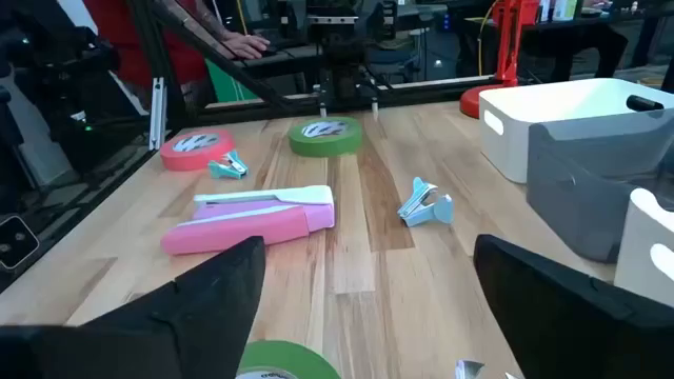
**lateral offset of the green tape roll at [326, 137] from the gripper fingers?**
37 millimeters left

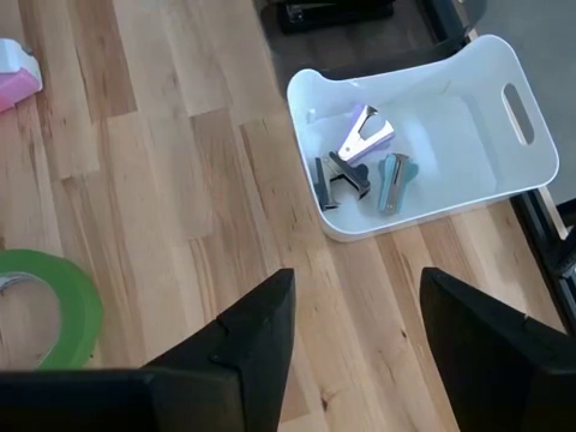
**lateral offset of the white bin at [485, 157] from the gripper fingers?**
146 millimeters right

